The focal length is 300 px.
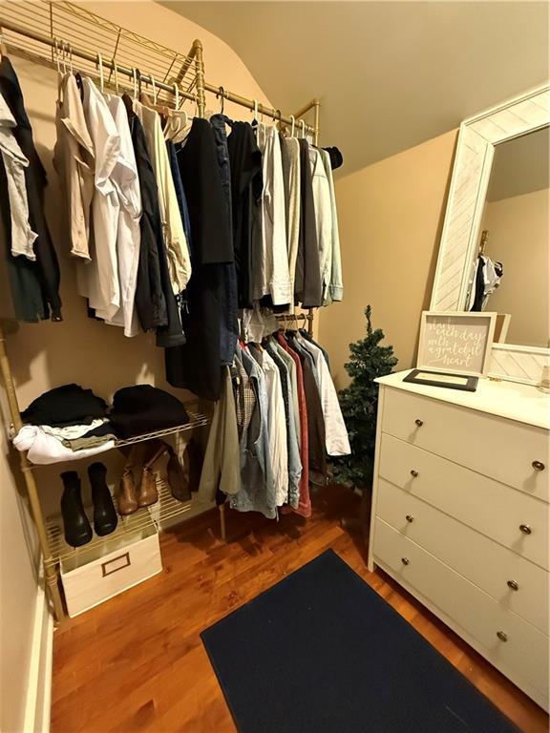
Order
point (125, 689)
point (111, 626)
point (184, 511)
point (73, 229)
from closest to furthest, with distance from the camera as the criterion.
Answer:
point (73, 229)
point (125, 689)
point (111, 626)
point (184, 511)

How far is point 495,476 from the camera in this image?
0.96 meters

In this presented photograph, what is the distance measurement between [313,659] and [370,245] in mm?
1887

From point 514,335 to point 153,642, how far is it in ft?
6.04

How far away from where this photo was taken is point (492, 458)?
3.13ft

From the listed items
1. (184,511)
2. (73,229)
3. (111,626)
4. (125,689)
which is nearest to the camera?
(73,229)

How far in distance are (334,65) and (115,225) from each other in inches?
47.7

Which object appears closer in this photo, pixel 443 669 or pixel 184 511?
pixel 443 669

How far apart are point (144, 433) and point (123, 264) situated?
2.08 ft

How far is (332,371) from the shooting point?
210 cm

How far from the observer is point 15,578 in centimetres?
92

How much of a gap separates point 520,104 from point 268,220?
39.3 inches

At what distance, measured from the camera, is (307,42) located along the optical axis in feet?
4.17

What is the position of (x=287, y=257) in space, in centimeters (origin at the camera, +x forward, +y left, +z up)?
(117, -5, 42)

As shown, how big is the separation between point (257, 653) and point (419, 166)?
2156 mm

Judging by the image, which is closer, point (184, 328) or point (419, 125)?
point (184, 328)

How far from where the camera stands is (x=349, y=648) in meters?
1.13

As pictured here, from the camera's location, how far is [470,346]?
127cm

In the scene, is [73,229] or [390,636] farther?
[390,636]

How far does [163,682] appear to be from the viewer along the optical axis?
104 cm

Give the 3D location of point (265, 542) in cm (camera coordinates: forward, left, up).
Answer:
(159, 5, -92)

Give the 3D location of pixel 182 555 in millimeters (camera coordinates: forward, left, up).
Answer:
(1520, 461, -949)

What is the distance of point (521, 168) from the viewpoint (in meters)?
1.15
